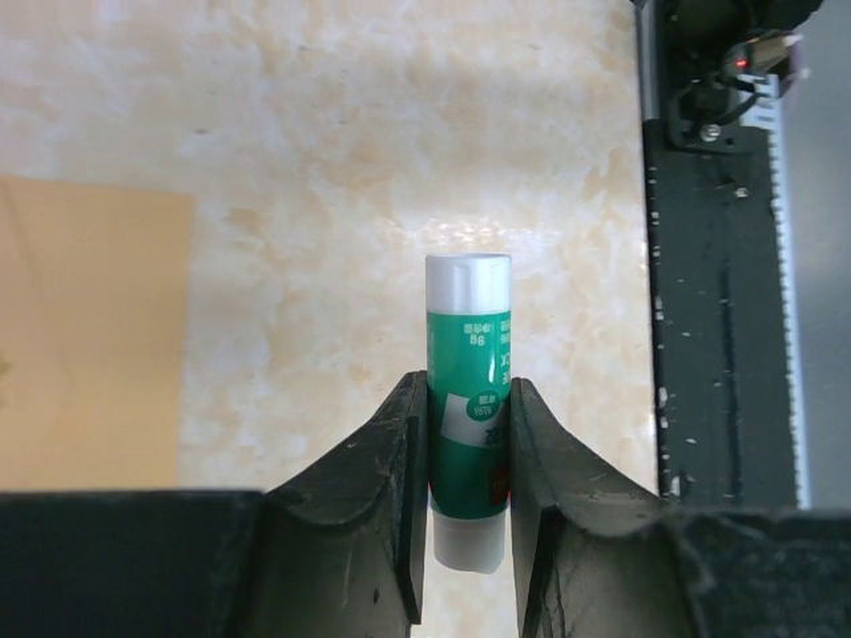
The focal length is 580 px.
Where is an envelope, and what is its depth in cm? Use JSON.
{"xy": [57, 415], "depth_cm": 29.7}
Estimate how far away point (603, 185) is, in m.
0.418
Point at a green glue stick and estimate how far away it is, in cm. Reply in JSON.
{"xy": [468, 278], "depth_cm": 12.1}
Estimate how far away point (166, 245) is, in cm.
32.3
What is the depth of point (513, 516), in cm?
13.2
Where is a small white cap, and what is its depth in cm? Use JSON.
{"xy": [468, 538], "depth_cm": 13.2}
